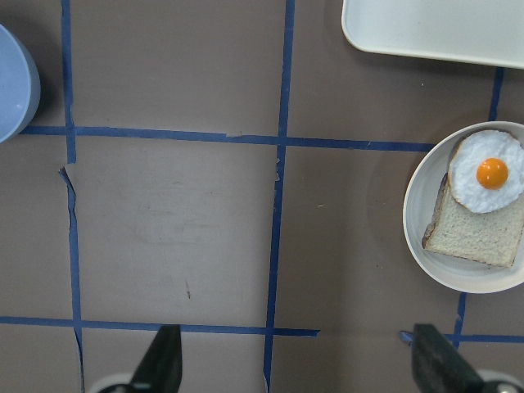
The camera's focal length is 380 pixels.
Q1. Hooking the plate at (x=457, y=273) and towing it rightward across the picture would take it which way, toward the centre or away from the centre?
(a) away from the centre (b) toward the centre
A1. (a)

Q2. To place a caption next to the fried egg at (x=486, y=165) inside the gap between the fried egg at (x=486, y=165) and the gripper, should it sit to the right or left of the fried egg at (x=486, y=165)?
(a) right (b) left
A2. (b)

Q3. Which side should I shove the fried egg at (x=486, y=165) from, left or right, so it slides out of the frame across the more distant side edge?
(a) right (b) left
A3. (a)

